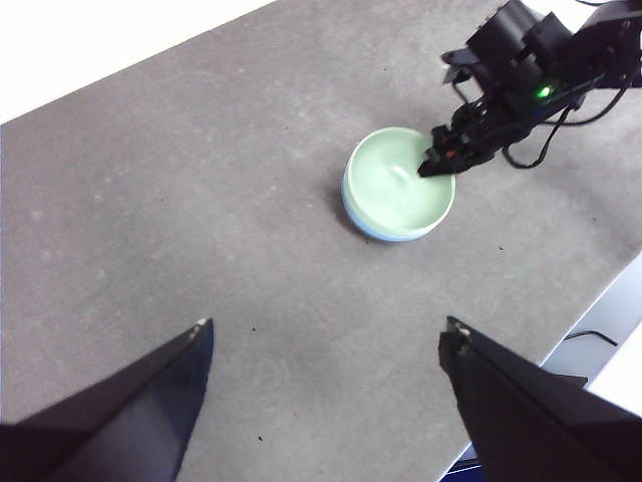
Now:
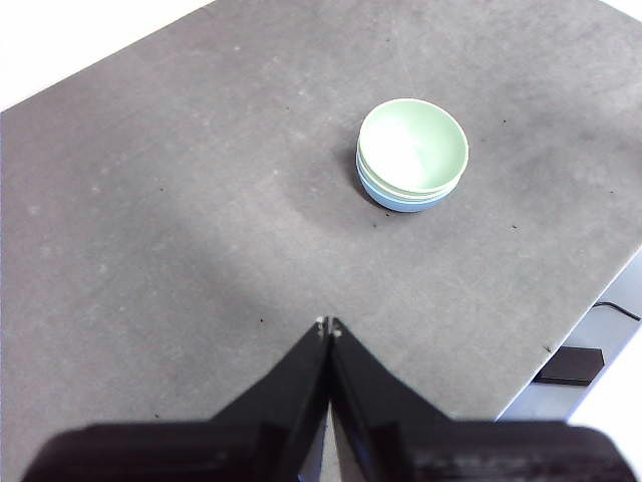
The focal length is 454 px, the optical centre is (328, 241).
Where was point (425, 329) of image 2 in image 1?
[413, 343]
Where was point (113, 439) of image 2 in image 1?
on the gripper
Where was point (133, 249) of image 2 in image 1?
[132, 256]
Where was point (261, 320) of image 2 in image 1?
[253, 329]
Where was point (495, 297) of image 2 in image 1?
[480, 315]
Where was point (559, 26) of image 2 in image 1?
hidden
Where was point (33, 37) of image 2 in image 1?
[46, 50]
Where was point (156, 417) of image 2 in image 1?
hidden
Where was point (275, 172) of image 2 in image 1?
[273, 187]
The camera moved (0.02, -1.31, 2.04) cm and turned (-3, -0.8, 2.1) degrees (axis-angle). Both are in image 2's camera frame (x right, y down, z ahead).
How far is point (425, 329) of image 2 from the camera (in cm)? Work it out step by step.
In image 1: (413, 343)
Lens distortion: small
With the camera's turn undone = (413, 343) rotated by (3, 0.8, -2.1) degrees = (422, 315)
Disparity in y = 315 - 329 = -14 px
Pixels from centre = 315 - 241 = 74 px
Depth = (focal length · move down - pixels from centre · move ahead) / disparity = (454 · (-1.31) - 74 · 2.04) / (-14) = (-594.74 - 150.96) / (-14) = -745.7 / (-14) = 53.3 cm
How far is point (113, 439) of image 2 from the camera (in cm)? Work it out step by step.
In image 1: it moves with the camera, so can't triangulate
Depth by eye ≈ 5.5 cm
